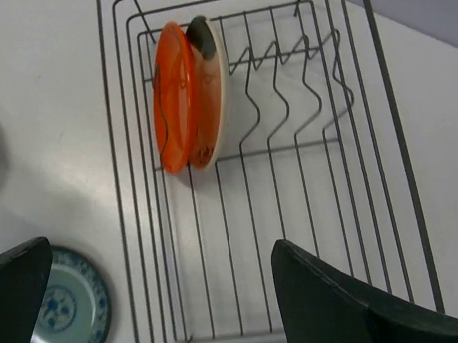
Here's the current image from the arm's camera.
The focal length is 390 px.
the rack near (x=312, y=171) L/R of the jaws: right
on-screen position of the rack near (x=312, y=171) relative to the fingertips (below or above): above
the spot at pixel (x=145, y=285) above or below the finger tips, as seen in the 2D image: below
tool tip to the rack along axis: 22.6 cm
